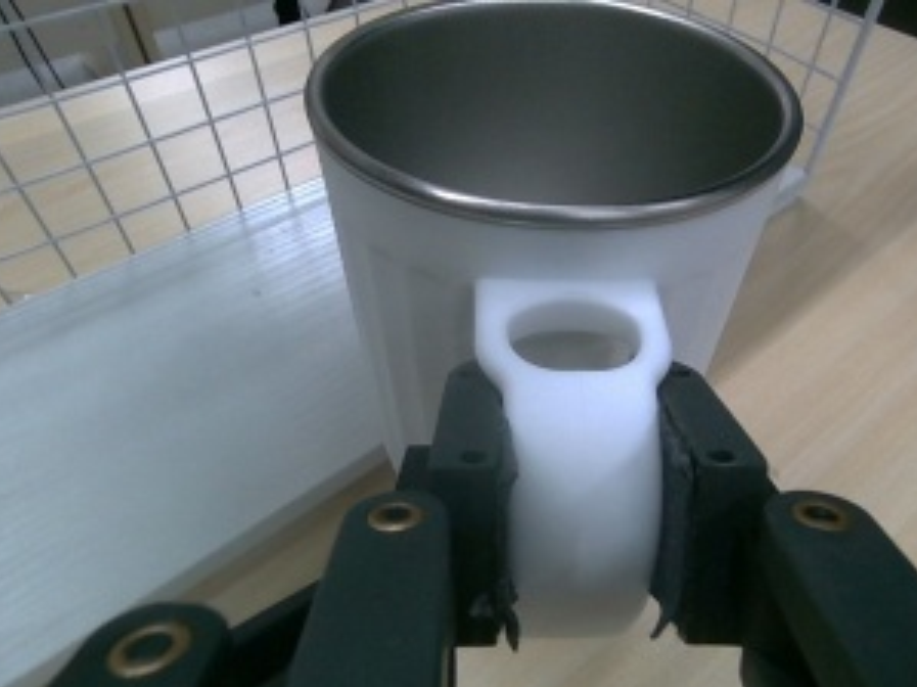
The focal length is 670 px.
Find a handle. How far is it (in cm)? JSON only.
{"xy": [571, 338], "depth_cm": 10.7}
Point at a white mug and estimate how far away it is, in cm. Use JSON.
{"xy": [559, 136], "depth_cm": 18.6}
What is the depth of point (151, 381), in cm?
24.4
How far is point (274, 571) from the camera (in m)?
0.214
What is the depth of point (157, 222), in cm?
31.7
